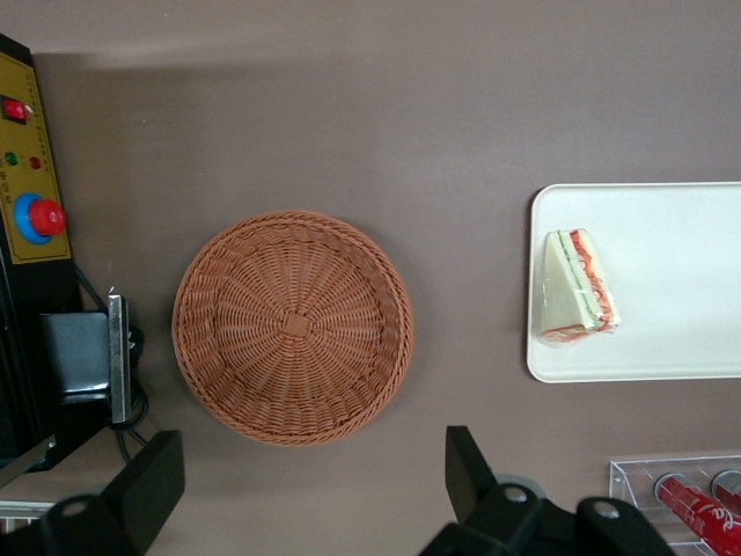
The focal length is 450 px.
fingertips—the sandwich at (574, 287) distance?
The fingertips are 44.0 cm from the sandwich at (574, 287).
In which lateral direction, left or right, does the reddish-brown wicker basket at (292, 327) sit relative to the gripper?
That's left.
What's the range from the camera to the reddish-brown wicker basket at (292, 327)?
Somewhere near 58.2 cm.
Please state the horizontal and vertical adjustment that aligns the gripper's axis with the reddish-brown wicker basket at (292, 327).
The alignment correction needed for the reddish-brown wicker basket at (292, 327) in gripper coordinates is 9.1 cm to the left and 7.3 cm down.
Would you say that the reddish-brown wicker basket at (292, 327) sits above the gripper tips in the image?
Yes.
